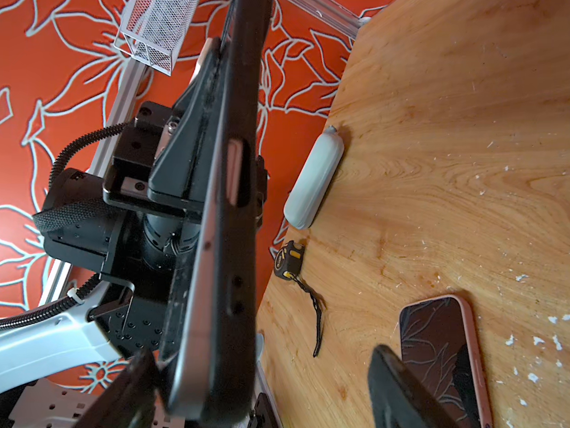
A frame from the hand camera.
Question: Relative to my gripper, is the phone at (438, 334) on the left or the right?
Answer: right

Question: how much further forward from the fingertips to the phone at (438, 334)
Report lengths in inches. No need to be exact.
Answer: ~5 in

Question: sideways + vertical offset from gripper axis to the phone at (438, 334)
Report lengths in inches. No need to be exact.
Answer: right by 6 in and down by 6 in

